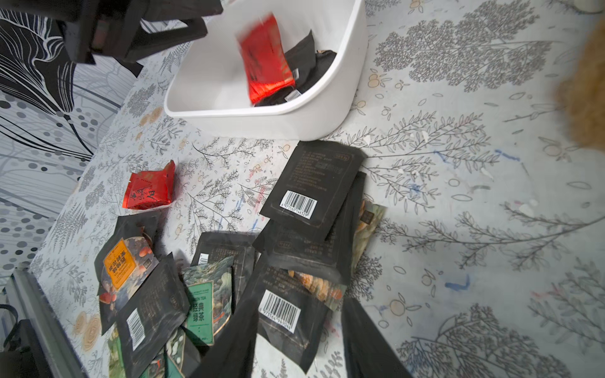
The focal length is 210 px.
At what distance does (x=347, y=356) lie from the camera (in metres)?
0.088

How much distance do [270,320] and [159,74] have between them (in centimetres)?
59.0

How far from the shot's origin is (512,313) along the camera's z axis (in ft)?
0.385

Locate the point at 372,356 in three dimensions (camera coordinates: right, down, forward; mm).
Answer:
(22, 46, 63)

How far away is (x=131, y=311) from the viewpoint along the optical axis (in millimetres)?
235

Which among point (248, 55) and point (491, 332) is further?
point (248, 55)

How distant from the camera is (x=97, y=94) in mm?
571

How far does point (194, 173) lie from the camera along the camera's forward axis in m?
0.304

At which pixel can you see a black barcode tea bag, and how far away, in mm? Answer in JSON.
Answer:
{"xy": [281, 314], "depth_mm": 165}

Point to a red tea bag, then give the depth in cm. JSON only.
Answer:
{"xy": [265, 62], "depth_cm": 26.4}

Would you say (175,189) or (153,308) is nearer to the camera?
(153,308)

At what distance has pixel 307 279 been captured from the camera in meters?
0.165

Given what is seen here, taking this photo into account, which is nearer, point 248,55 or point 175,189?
point 248,55

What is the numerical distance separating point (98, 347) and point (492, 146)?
1.520ft

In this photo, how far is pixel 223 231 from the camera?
0.239 m

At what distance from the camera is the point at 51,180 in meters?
0.526

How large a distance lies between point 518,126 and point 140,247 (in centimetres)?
39.0

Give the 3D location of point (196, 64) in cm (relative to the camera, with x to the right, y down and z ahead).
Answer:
(-14.7, -16.5, 30.1)

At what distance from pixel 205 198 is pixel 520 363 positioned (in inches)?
11.66
